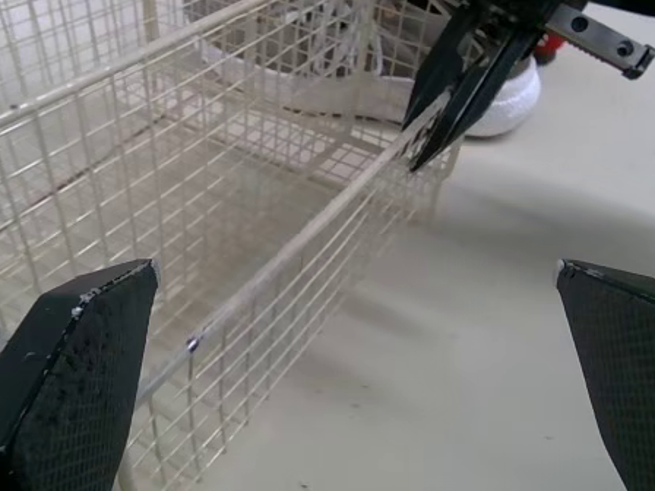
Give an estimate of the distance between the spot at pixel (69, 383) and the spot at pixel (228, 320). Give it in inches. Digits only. 3.5
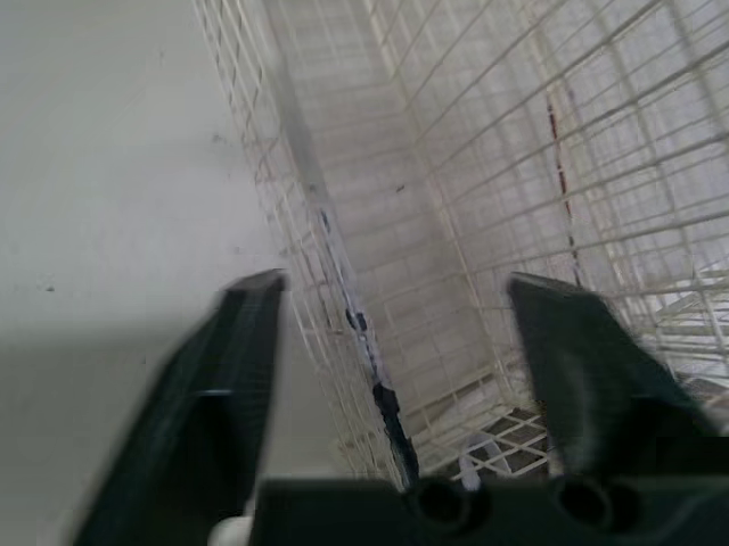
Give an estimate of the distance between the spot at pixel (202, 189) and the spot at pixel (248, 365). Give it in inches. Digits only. 4.6
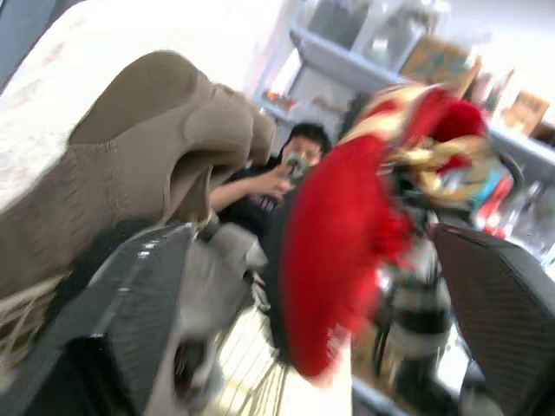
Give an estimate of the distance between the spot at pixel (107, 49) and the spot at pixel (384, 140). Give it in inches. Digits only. 5.3
